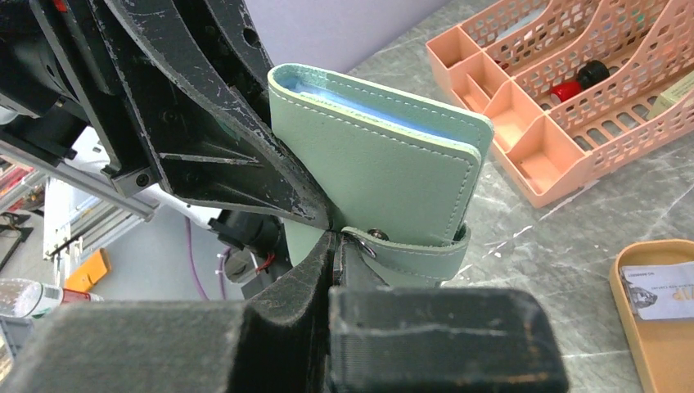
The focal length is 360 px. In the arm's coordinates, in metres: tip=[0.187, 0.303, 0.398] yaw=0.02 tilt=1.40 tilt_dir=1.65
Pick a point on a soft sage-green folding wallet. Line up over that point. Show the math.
Soft sage-green folding wallet: pixel (391, 147)
Going straight down, the gripper lands at: (339, 239)
Gap right in the picture ≈ 0.035 m
Gap up in the picture ≈ 0.006 m
Picture right, in the arm's axes = (cos(yaw), sin(yaw)) = (cos(0.02), sin(0.02)) = (1.000, 0.020)
Picture up, in the arm's axes = (-sin(yaw), cos(yaw)) = (-0.020, 1.000)
Move = gap right · picture right + gap up · picture up = 0.035 · (1.000, 0.020) + 0.006 · (-0.020, 1.000) = (0.035, 0.007) m
Target = tip + move = (0.187, 0.303) + (0.035, 0.007) = (0.222, 0.310) m
Length of the move = √(0.035² + 0.007²) = 0.036 m
Lined up already (within 0.02 m)? 0.036 ≥ 0.02, so no
